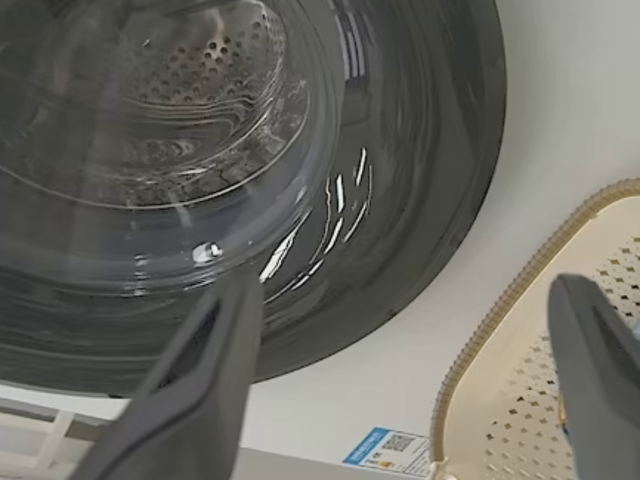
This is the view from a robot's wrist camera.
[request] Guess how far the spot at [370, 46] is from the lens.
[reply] 0.396 m.
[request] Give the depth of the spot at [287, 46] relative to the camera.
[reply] 0.445 m.
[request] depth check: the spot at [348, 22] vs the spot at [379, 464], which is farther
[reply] The spot at [379, 464].
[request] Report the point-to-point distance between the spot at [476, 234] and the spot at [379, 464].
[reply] 0.299 m.
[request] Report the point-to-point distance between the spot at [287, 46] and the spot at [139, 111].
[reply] 0.117 m.
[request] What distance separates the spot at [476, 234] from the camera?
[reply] 0.525 m.
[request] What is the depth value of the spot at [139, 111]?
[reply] 0.497 m.
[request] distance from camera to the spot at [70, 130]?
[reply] 0.501 m.
